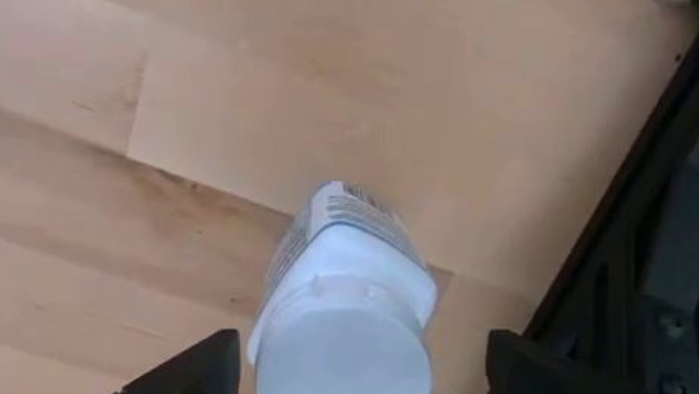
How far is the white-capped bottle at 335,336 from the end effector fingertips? roughly 0.9 centimetres
